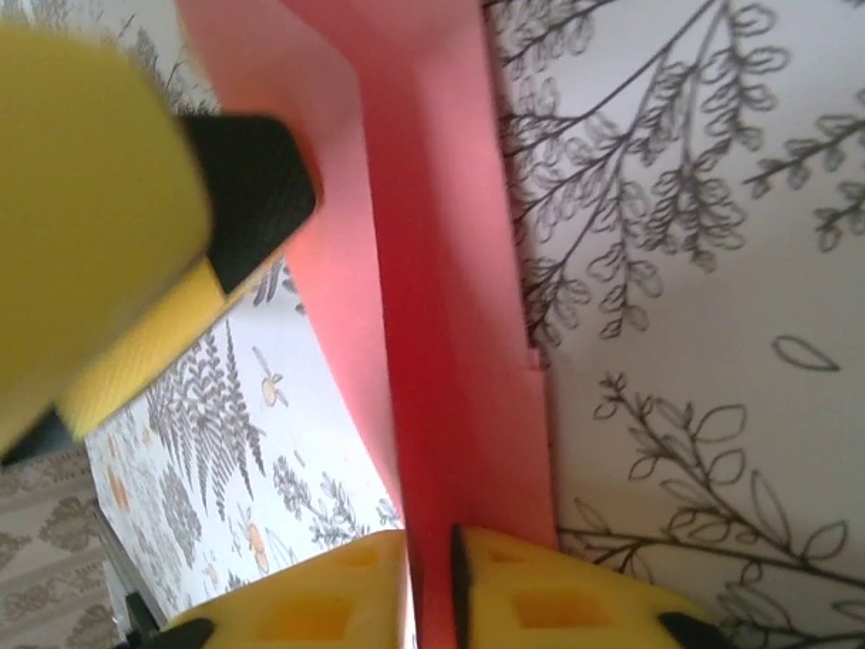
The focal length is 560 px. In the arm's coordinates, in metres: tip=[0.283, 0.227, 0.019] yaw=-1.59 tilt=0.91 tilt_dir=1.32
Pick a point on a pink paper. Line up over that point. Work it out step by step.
Pink paper: at (404, 269)
Spot straight below the gripper: (433, 552)
Error right in the picture ≈ -0.005 m
Error up in the picture ≈ 0.047 m
Picture right, in the arm's axes = (cos(yaw), sin(yaw)) = (cos(-1.59), sin(-1.59)) = (-0.019, -1.000)
Picture up, in the arm's axes = (-sin(yaw), cos(yaw)) = (1.000, -0.019)
Move = error right × picture right + error up × picture up = -0.005 × (-0.019, -1.000) + 0.047 × (1.000, -0.019) = (0.047, 0.004) m
New position = tip + move = (0.283, 0.227) + (0.047, 0.004) = (0.330, 0.231) m
Length of the move = √(0.047² + 0.004²) = 0.047 m
Lined up already (within 0.02 m)? 0.047 ≥ 0.02, so no
